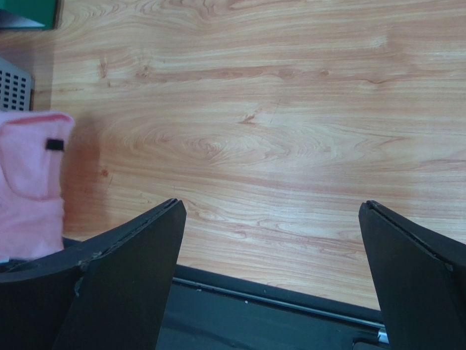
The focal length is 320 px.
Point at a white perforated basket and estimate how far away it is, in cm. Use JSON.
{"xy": [0, 84], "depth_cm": 51.8}
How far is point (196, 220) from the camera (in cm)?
43.7
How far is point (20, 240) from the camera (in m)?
0.46
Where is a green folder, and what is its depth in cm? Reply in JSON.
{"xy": [24, 8], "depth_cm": 51.4}
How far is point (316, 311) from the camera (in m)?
0.37
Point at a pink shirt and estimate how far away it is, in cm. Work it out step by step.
Pixel: (9, 169)
Endpoints: (15, 112), (15, 257)
Span in the image = 257 - 112 = 145 px
Physical span ≈ 21.1 cm
Distance from the camera = focal length · physical span / span in the image = 320 · 21.1 / 145 = 46.6 cm
